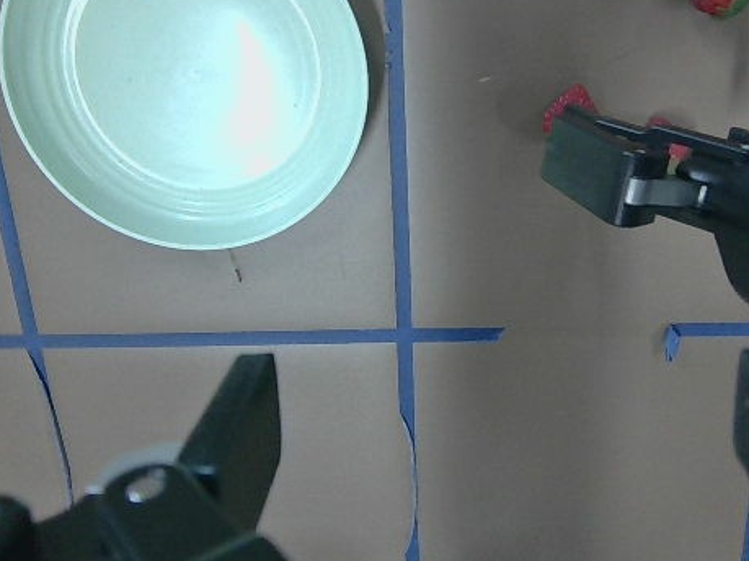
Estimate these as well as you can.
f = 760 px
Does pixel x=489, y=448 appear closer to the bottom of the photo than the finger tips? yes
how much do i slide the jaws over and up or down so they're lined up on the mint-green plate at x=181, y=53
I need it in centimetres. left: 16.6 and up: 5.5
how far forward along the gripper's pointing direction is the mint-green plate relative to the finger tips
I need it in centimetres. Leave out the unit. 27.7
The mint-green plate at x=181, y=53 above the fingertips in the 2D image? yes
